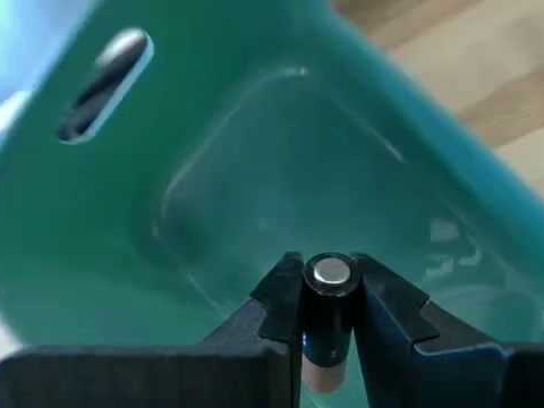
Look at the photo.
sensor-to-spot at column 316, row 62 distance: 16.5 cm
real distance the spot at column 423, row 117 to the spot at column 328, row 155: 4.4 cm
the spot at column 474, row 200 distance from viewpoint: 14.8 cm
